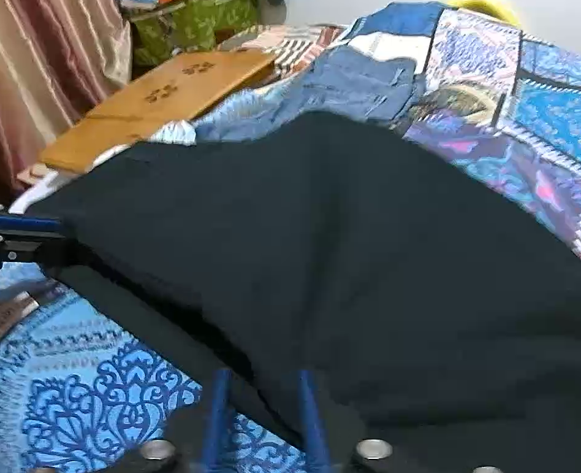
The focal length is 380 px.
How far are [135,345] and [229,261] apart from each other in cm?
5.9

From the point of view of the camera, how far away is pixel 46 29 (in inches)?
46.60

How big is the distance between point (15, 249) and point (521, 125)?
1.586 ft

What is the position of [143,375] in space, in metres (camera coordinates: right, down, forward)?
(-0.058, 0.054, 0.134)

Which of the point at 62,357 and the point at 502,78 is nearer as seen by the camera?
the point at 62,357

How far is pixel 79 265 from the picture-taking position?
19.8 cm

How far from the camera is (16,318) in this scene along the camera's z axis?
6.67 inches

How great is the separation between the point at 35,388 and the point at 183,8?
5.152 ft

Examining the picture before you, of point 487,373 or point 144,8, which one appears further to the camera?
point 144,8

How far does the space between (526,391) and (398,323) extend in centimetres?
6.8

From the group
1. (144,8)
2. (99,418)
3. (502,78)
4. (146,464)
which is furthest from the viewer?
(144,8)

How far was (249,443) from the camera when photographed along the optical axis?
11.6 cm

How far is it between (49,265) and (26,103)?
1.49 m

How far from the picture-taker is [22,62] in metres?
1.14

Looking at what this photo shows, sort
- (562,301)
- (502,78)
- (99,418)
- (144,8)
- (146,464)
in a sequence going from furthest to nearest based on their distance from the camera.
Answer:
(144,8)
(502,78)
(562,301)
(99,418)
(146,464)

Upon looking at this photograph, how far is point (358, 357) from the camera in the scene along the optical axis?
14.5 cm

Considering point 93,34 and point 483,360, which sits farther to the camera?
point 93,34

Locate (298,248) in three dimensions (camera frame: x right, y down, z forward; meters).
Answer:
(0.004, 0.006, 0.183)

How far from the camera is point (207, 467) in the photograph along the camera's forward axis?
0.07 meters

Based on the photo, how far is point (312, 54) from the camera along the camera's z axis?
94.3 centimetres

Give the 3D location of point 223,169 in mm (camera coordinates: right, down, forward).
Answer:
(-47, -49, 267)

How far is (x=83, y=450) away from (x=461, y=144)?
0.35 metres

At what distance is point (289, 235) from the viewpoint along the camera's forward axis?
0.625ft
